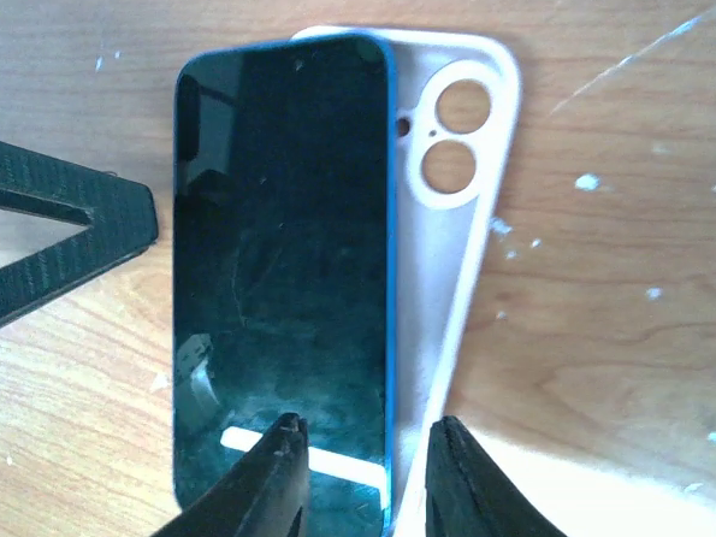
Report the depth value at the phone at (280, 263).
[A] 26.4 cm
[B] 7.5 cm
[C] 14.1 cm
C
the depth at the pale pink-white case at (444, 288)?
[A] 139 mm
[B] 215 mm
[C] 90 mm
A
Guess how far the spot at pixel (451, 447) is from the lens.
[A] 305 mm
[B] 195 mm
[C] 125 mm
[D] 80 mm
D
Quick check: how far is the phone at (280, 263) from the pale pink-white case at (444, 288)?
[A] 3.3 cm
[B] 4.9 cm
B
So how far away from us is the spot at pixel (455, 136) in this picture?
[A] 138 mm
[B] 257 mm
A
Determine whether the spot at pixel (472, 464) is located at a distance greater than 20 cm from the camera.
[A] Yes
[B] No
B
